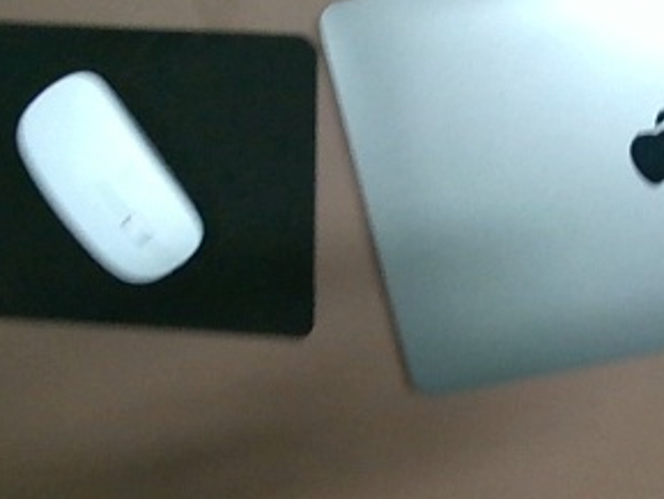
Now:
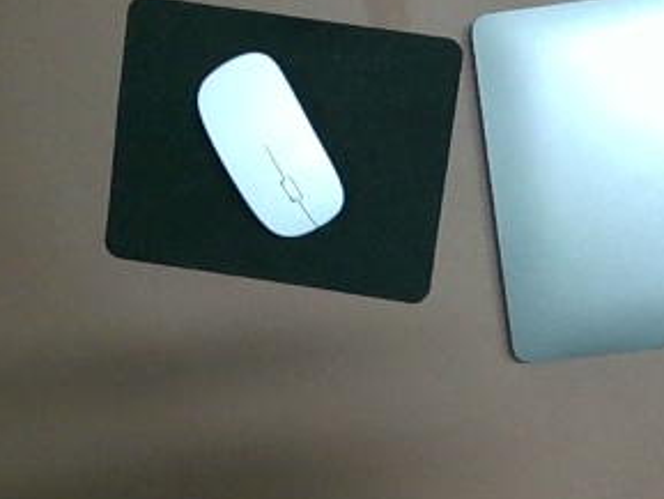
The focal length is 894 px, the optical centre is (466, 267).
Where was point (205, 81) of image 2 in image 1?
[26, 112]
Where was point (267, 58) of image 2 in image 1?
[94, 78]
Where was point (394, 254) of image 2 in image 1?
[267, 288]
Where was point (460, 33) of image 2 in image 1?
[310, 27]
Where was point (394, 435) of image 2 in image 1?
[295, 485]
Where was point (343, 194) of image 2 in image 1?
[200, 226]
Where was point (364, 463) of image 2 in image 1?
out of view
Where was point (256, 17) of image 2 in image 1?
[73, 32]
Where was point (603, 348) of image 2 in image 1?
[514, 372]
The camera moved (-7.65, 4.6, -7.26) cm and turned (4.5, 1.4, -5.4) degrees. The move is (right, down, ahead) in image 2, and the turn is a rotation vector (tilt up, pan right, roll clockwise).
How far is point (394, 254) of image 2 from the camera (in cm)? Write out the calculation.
In image 1: (267, 288)
Lens distortion: small
Without the rotation = (267, 288) rotated by (-4.5, -1.4, 5.4) degrees = (239, 339)
Parallax in x = 239 - 394 = -155 px
Pixels from centre = 239 - 466 = -227 px
Depth = (focal length * move right - pixels from centre * move ahead) / parallax = (894 * (-7.65) - (-227) * (-7.26)) / (-155) = (-6839.1 - 1648.02) / (-155) = -8487.12 / (-155) = 54.8 cm
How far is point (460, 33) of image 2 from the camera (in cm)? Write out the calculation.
In image 1: (310, 27)
Lens distortion: small
Without the rotation = (310, 27) rotated by (-4.5, -1.4, 5.4) degrees = (310, 86)
Parallax in x = 310 - 460 = -150 px
Pixels from centre = 310 - 466 = -156 px
Depth = (focal length * move right - pixels from centre * move ahead) / parallax = (894 * (-7.65) - (-156) * (-7.26)) / (-150) = (-6839.1 - 1132.56) / (-150) = -7971.66 / (-150) = 53.1 cm
